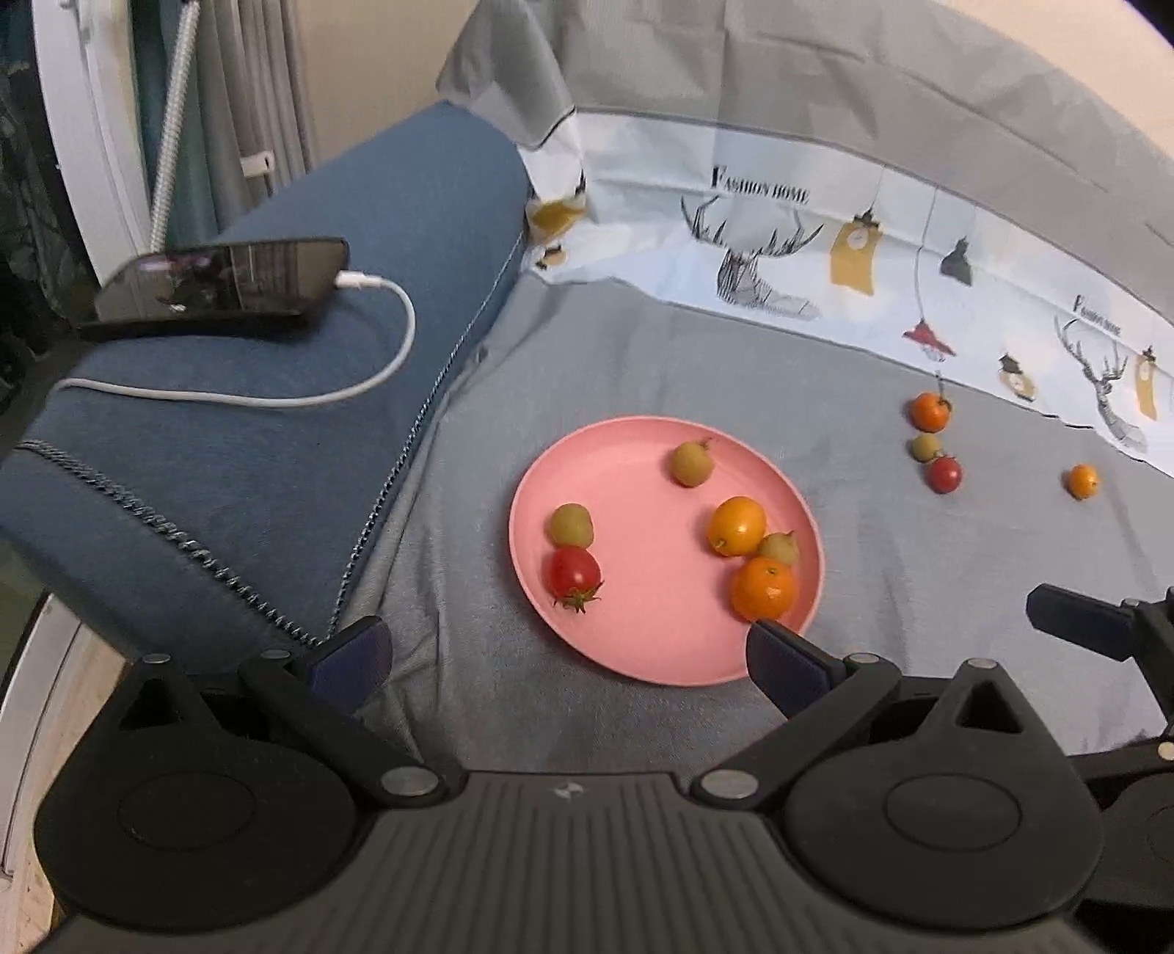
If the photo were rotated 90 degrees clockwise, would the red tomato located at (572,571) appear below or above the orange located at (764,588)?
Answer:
Above.
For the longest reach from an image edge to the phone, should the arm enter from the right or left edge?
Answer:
Right.
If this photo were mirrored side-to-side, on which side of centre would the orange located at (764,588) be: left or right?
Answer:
Left.
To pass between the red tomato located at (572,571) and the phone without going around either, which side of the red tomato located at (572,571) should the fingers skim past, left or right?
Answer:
Left.
